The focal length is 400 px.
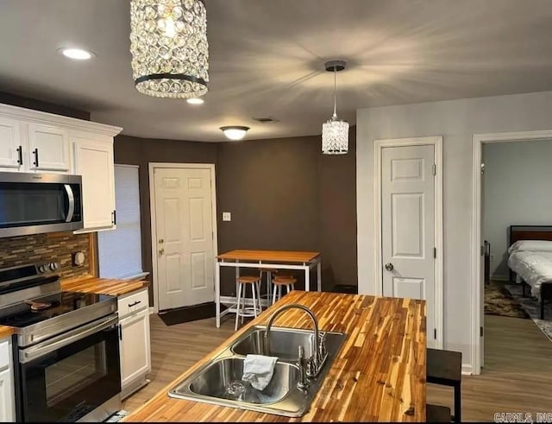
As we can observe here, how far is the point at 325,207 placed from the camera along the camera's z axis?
17.6 feet

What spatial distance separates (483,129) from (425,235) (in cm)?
101

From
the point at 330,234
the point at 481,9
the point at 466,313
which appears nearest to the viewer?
the point at 481,9

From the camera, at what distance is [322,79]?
270 centimetres

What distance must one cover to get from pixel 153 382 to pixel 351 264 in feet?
9.26

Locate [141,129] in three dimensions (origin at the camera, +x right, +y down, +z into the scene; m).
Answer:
(-1.53, -0.94, 4.56)

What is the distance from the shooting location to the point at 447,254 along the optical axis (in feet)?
11.4

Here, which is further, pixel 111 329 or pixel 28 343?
pixel 111 329

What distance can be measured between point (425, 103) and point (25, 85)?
10.2ft

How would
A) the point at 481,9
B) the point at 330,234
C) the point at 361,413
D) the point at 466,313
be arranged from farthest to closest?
the point at 330,234, the point at 466,313, the point at 481,9, the point at 361,413

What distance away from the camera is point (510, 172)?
705 cm

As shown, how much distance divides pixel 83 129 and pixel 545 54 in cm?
314

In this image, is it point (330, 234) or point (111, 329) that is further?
point (330, 234)

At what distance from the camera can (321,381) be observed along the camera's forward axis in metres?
1.44

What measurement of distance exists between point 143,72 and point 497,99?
3134 millimetres

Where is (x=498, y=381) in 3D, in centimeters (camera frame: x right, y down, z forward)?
(185, 140, 332)

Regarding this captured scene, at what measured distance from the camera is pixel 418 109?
3504 mm

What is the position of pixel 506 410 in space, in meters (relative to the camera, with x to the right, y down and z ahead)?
(1.65, 1.42, 2.85)

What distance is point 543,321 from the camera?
188 inches

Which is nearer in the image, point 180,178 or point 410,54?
point 410,54

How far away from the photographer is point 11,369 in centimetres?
221

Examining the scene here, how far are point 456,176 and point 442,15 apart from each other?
1967mm

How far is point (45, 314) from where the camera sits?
2.46 meters
